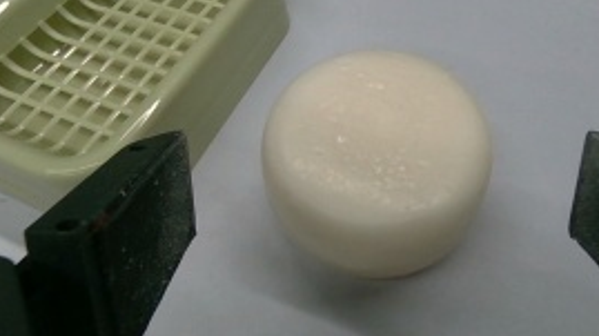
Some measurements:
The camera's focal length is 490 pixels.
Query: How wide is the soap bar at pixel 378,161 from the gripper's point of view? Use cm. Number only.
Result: 6.1
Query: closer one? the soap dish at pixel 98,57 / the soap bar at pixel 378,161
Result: soap bar
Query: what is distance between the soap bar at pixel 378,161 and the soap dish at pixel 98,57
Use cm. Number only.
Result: 11.9
